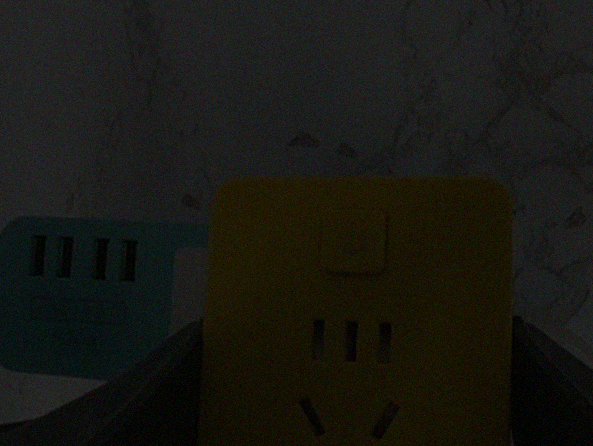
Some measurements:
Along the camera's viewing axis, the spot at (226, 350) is 12.9 cm out.
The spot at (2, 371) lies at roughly 38.3 cm from the camera.
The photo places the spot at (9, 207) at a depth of 37.0 cm.
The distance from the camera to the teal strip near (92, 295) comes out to 21.3 cm.
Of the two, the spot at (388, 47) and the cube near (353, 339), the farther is the spot at (388, 47).
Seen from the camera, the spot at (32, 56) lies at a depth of 35.3 cm.
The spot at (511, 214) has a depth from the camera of 12.3 cm.
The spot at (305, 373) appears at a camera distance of 12.5 cm.
